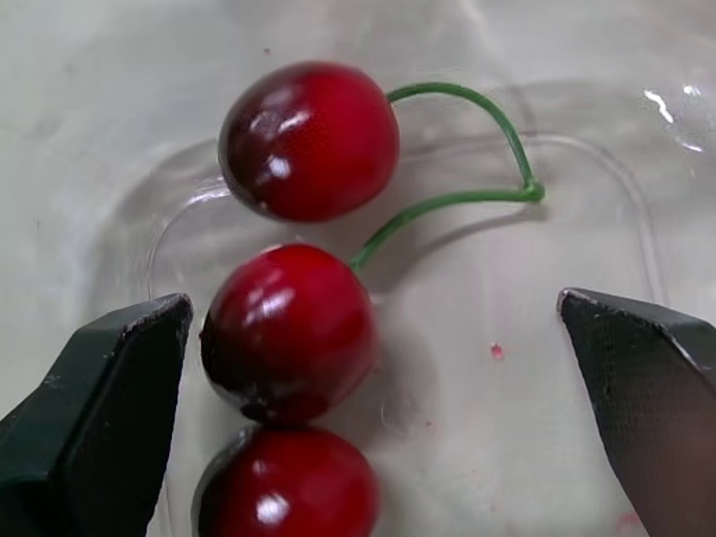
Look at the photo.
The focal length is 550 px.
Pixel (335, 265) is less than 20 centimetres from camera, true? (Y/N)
Y
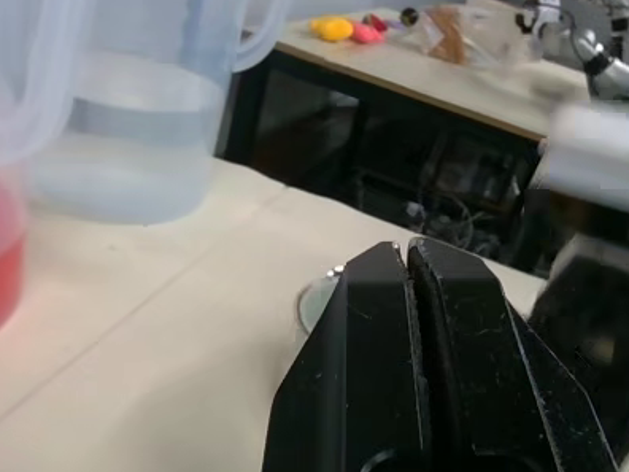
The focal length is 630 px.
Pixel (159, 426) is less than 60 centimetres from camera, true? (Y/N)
Y
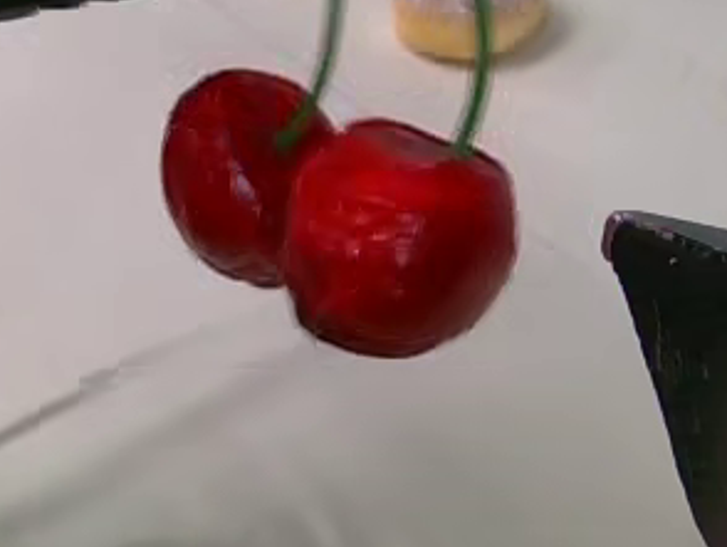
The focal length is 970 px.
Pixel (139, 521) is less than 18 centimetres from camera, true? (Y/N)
N
